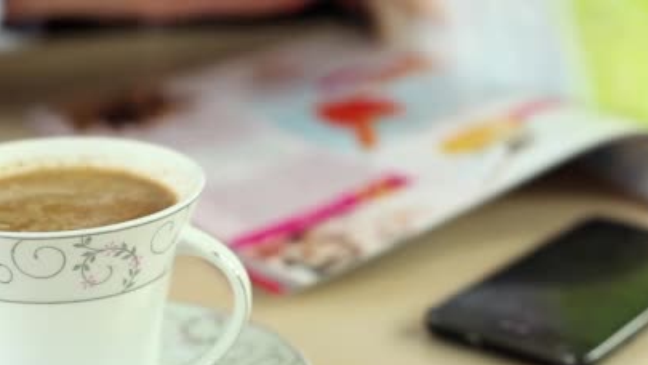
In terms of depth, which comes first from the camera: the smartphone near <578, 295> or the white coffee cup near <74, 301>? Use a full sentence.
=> Between the white coffee cup near <74, 301> and the smartphone near <578, 295>, the nearer to the camera turns out to be the white coffee cup.
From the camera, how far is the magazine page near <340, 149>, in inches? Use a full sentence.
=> From the lens, the magazine page near <340, 149> is about 30.2 in away.
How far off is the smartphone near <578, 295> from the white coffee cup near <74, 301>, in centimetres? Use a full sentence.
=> The 3D distance between the white coffee cup near <74, 301> and the smartphone near <578, 295> comes to 19.5 cm.
